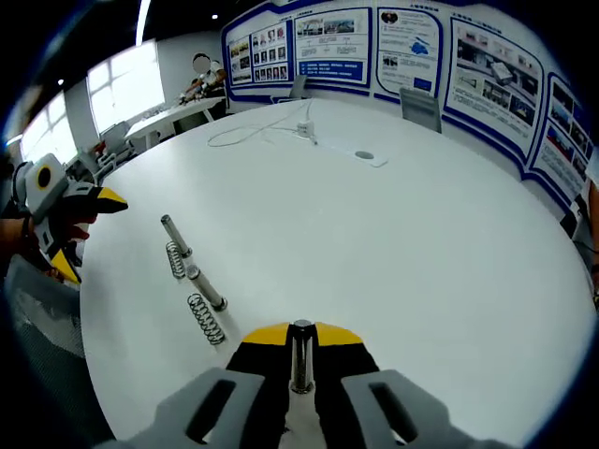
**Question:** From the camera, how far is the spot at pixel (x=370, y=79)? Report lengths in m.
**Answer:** Approx. 1.562 meters

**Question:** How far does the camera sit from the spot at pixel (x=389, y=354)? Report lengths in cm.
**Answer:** Approx. 13.0 centimeters

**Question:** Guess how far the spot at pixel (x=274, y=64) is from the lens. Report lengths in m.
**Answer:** Approx. 2.236 meters

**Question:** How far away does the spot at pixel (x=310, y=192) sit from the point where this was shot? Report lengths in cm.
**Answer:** Approx. 28.5 centimeters

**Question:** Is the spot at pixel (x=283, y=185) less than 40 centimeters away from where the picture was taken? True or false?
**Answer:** True

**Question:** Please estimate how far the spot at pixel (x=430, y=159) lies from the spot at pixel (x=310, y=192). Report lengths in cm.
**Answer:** Approx. 35.3 centimeters

